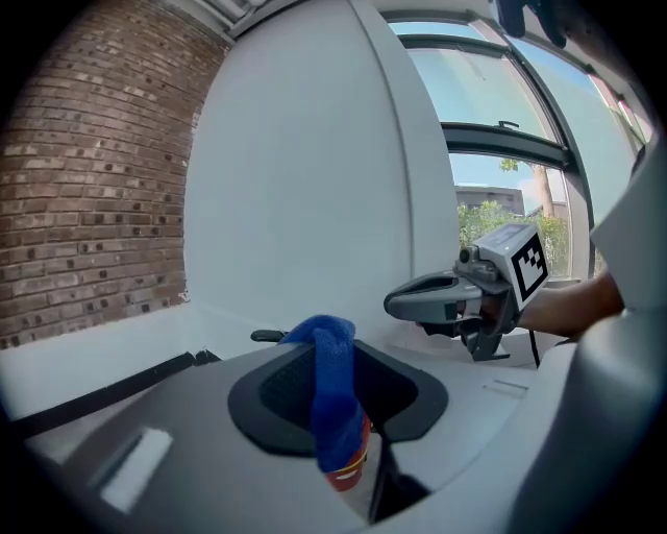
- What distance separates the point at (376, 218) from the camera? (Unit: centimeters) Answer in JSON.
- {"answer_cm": 32.6}
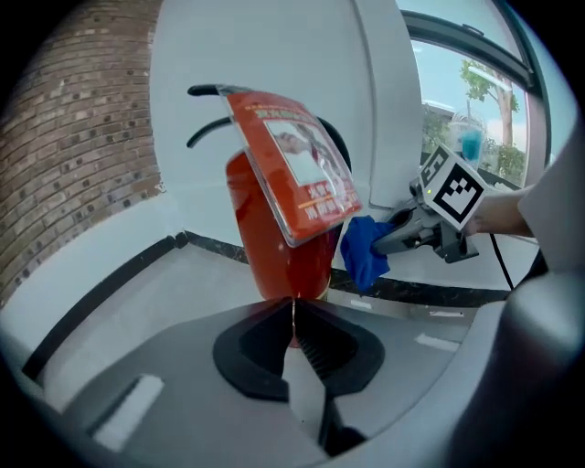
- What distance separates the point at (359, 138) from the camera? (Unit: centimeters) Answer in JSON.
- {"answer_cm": 23.4}
